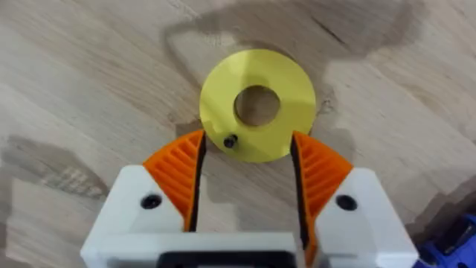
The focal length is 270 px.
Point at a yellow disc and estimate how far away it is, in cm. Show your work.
Pixel: (255, 67)
Edge pixels: (217, 145), (296, 64)
Span in the image = √((296 − 217)² + (145 − 64)²) = 113 px
True span ≈ 8.8 cm
Distance = focal length × true span / span in the image = 270 × 8.8 / 113 = 21.0 cm
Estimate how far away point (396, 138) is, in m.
0.23
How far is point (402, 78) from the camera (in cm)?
21.6
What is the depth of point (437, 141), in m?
0.23
